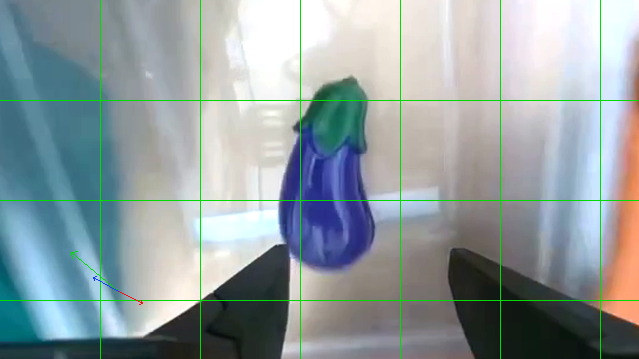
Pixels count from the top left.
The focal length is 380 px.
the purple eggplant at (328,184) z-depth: 13.2 cm
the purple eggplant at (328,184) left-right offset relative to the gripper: left 1.1 cm
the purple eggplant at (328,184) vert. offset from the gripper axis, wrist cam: up 1.4 cm
